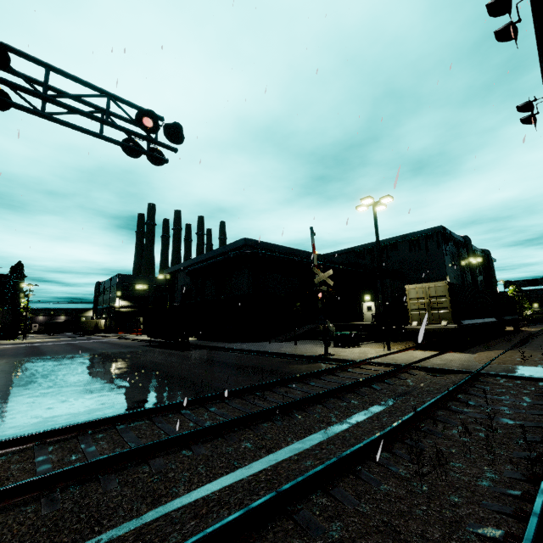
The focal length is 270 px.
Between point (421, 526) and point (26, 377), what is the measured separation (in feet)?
55.4

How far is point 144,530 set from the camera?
313cm

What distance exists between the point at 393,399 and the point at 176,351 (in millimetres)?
19151

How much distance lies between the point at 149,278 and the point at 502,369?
7677cm

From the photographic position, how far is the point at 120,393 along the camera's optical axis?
31.4ft

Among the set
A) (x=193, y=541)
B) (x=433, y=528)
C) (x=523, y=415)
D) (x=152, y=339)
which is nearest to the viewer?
(x=193, y=541)

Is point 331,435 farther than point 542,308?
No

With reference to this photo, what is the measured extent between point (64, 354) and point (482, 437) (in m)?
29.0

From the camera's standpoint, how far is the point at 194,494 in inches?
150

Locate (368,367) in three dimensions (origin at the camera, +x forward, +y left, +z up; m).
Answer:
(12.15, -4.35, -4.31)

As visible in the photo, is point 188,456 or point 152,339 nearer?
point 188,456

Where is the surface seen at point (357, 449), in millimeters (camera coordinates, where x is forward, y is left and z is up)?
(4293, -1362, -2811)

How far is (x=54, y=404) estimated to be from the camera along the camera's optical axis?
8.45 metres

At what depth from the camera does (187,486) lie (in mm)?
3965

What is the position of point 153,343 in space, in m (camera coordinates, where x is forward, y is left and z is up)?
(33.19, 14.36, -8.76)

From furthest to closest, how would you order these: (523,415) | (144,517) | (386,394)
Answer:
(386,394), (523,415), (144,517)

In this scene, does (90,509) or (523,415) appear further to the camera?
(523,415)

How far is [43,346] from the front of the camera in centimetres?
3356

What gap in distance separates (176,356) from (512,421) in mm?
18374

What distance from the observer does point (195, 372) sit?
1299 centimetres

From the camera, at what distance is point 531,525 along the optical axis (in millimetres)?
2633

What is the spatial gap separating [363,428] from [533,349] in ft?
53.4

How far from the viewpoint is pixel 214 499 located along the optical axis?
3641 millimetres
